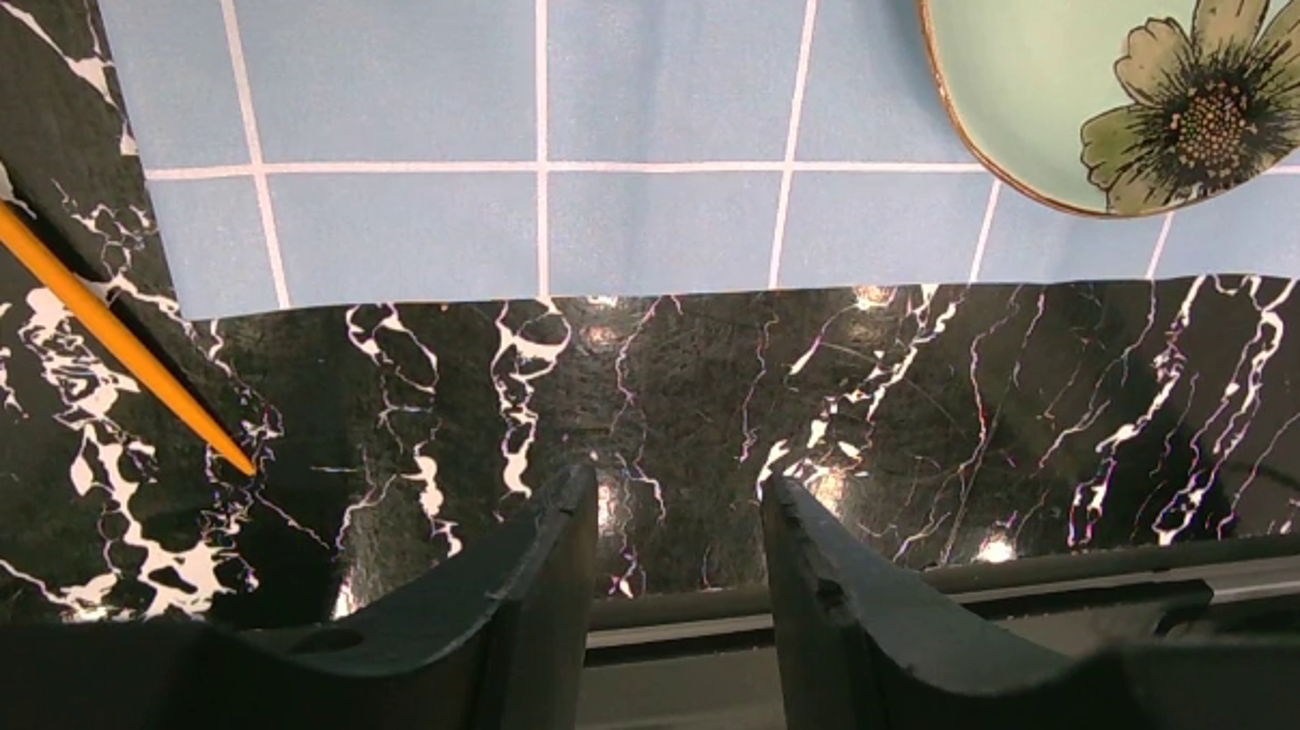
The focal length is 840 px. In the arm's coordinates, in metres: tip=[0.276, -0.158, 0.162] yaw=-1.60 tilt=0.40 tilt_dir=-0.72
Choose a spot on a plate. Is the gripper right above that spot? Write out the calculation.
Plate: pixel (1150, 20)
Where the gripper would land: (566, 199)
Offset right in the image ≈ 0.198 m
Offset up in the image ≈ 0.051 m
Image right, in the arm's axes = (cos(yaw), sin(yaw)) = (cos(-1.60), sin(-1.60)) = (-0.029, -1.000)
Image up, in the arm's axes = (-sin(yaw), cos(yaw)) = (1.000, -0.029)
Move = offset right × image right + offset up × image up = 0.198 × (-0.029, -1.000) + 0.051 × (1.000, -0.029) = (0.045, -0.199) m
New position = tip + move = (0.276, -0.158) + (0.045, -0.199) = (0.321, -0.357) m
Distance to move = √(0.045² + (-0.199)²) = 0.204 m
Lined up (within 0.02 m)? 0.204 ≥ 0.02, so no
